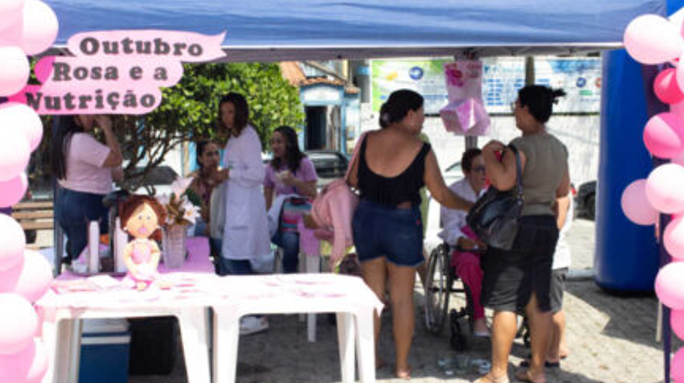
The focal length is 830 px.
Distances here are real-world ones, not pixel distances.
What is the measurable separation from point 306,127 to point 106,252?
24274mm

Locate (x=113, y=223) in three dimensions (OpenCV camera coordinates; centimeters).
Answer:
(-131, 19, 476)

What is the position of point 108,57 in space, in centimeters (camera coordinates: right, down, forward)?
(-112, -64, 402)

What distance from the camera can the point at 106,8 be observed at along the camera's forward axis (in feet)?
14.3

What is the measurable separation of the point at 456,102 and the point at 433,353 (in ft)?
6.23

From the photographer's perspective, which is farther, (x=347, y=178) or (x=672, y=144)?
(x=347, y=178)

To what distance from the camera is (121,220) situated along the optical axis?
4.31 m

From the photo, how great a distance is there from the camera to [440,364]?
5555mm

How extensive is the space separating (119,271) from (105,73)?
1.16 metres

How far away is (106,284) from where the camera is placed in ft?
13.7

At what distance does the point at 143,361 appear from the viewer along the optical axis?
5300 millimetres

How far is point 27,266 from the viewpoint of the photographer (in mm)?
3517

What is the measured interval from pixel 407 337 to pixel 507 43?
1927mm

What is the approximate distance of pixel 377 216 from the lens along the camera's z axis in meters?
5.08

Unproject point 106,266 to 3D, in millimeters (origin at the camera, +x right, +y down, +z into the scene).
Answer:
(-1332, 426, 4702)

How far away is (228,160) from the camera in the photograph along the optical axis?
239 inches

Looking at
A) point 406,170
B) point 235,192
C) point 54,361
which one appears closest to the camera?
point 54,361

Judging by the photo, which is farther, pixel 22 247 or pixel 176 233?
pixel 176 233

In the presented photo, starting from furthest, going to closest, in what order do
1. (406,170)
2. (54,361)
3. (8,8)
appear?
(406,170)
(54,361)
(8,8)

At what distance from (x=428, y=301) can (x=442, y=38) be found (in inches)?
96.9

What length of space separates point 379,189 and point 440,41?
0.98 metres

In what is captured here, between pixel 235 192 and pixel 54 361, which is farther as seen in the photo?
pixel 235 192

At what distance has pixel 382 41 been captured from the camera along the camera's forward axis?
455cm
